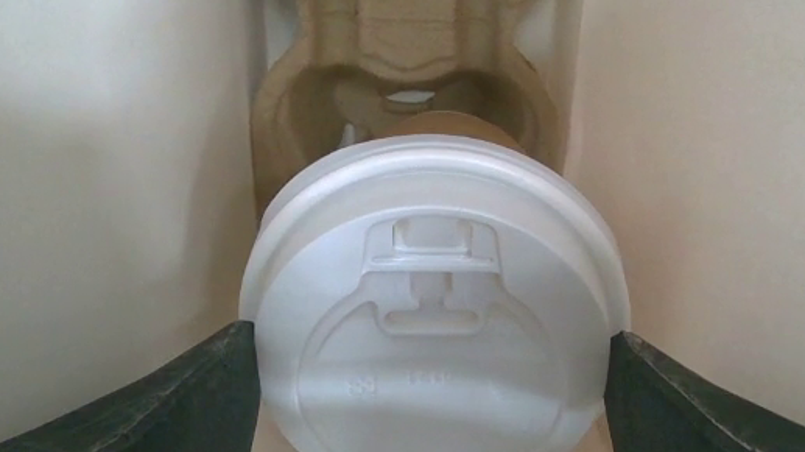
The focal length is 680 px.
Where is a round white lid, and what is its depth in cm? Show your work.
Location: (433, 300)
Edges: (249, 259), (605, 373)
Apparent size = √((605 − 249)² + (373 − 259)²) = 374 px
Actual size ≈ 7.5 cm
Depth = focal length × actual size ÷ apparent size = 680 × 7.5 ÷ 374 = 13.6 cm
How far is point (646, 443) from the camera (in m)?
0.113
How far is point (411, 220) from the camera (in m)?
0.126
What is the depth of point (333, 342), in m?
0.134
